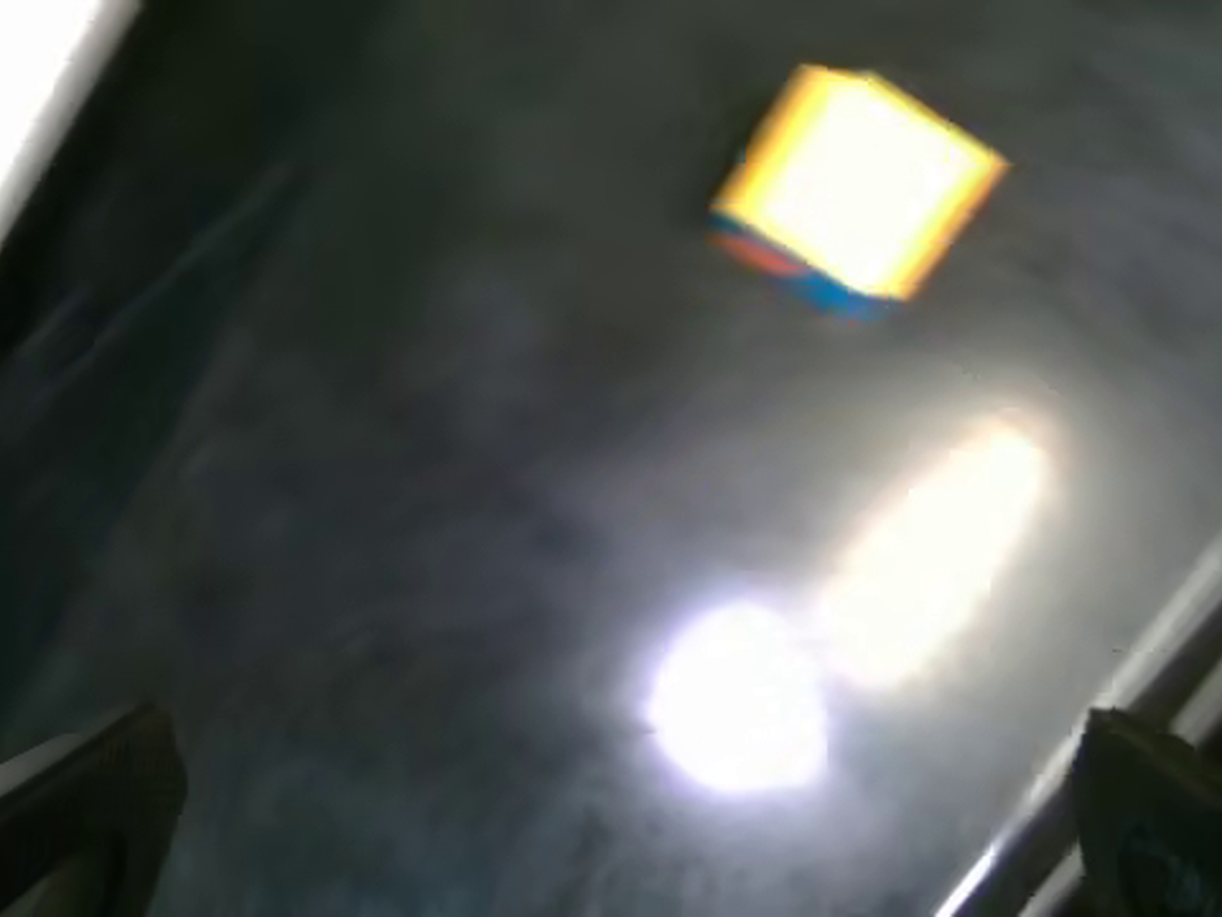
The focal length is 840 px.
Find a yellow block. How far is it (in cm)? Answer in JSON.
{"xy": [859, 187], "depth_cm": 23.7}
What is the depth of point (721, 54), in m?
0.288
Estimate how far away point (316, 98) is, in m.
0.305
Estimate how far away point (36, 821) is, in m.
0.070
